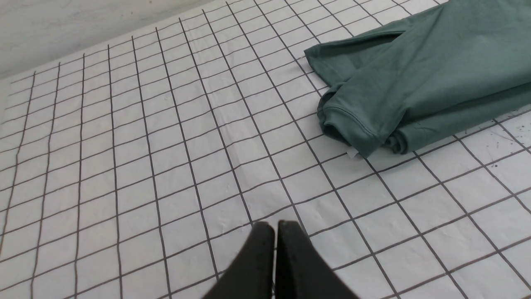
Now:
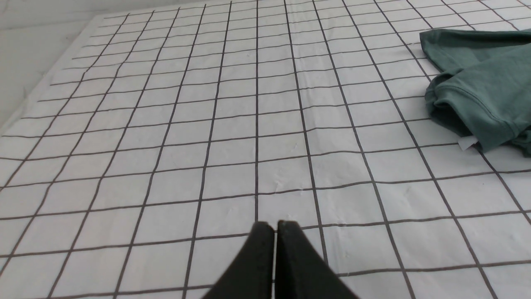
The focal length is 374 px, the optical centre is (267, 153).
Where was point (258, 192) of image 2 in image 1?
[209, 238]
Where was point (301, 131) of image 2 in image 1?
[229, 170]
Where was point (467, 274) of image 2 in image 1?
[366, 263]
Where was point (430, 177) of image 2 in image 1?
[332, 189]
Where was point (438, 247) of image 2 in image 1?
[345, 247]
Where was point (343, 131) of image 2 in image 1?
[262, 162]
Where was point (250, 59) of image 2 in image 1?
[168, 103]
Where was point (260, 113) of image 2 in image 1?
[192, 159]
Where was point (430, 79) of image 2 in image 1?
[320, 93]
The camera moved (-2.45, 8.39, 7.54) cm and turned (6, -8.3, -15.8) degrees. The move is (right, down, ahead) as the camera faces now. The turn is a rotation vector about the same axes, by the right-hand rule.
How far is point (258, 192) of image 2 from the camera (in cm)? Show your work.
Same point in image 1: (209, 238)
Lens distortion: small
With the camera's turn undone = (209, 238) rotated by (-6, 8.3, 15.8) degrees = (236, 266)
Disparity in y = 266 - 192 = 74 px
Pixels from centre = 266 - 153 = 113 px
Depth = (focal length * move down - pixels from centre * move ahead) / disparity = (374 * 8.39 - 113 * 7.54) / 74 = (3137.86 - 852.02) / 74 = 2285.84 / 74 = 30.9 cm
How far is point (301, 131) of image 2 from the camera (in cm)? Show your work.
Same point in image 1: (229, 170)
Lens distortion: small
With the camera's turn undone = (229, 170) rotated by (-6, 8.3, 15.8) degrees = (274, 205)
Disparity in y = 205 - 131 = 74 px
Pixels from centre = 205 - 153 = 52 px
Depth = (focal length * move down - pixels from centre * move ahead) / disparity = (374 * 8.39 - 52 * 7.54) / 74 = (3137.86 - 392.08) / 74 = 2745.78 / 74 = 37.1 cm
